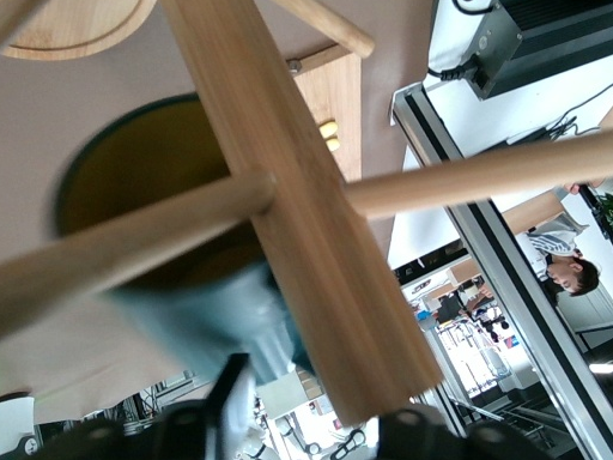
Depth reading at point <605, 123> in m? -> About 1.095 metres.
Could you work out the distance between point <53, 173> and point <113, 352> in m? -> About 0.750 metres.
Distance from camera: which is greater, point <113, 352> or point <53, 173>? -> The more distant is point <113, 352>.
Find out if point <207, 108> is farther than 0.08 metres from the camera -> Yes
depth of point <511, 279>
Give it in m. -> About 0.490 metres from the camera.
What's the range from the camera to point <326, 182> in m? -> About 0.102 metres.
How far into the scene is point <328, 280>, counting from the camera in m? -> It's about 0.096 metres away.
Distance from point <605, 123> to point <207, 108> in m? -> I'd say 1.266 metres.
